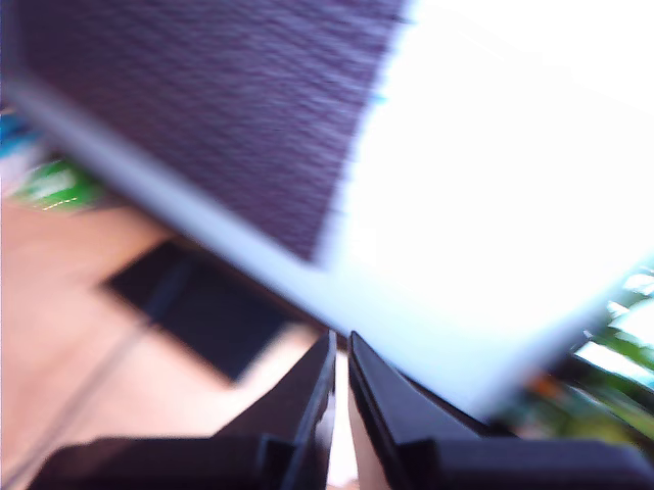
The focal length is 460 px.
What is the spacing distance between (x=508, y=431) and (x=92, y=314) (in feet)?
1.376

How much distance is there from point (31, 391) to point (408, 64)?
41.1cm

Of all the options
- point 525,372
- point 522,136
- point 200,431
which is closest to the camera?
point 522,136

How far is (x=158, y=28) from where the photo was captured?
1.002ft

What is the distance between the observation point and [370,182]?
0.282 meters

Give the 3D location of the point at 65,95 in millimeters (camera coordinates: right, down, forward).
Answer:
(-227, -127, 397)

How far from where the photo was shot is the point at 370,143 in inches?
10.58

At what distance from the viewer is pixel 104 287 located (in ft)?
1.605

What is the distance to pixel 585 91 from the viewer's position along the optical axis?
0.204m

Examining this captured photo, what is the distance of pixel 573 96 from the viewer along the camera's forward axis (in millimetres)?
207

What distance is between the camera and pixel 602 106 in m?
0.204

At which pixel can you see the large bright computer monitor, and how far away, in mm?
(511, 174), 238 mm

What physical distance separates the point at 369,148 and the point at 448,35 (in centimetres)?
7.4

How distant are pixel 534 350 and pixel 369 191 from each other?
0.141 metres

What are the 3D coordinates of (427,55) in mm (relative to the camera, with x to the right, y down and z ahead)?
(46, -93, 229)

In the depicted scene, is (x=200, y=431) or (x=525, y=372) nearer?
(x=525, y=372)

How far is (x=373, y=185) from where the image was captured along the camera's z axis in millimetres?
282
